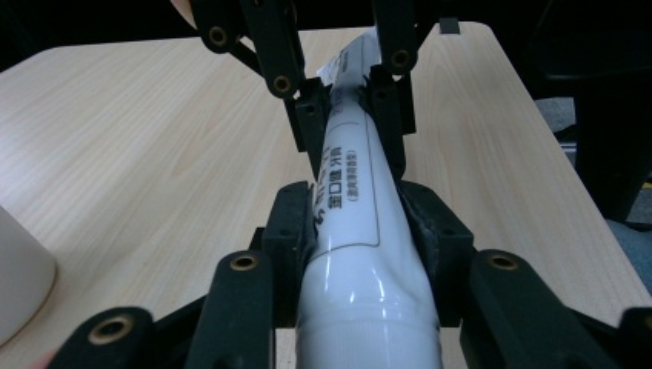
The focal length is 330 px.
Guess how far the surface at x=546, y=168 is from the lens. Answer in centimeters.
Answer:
19.7
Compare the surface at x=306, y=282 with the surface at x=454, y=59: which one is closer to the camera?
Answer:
surface at x=306, y=282
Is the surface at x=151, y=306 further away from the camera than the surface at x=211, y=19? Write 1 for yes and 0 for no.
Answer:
1
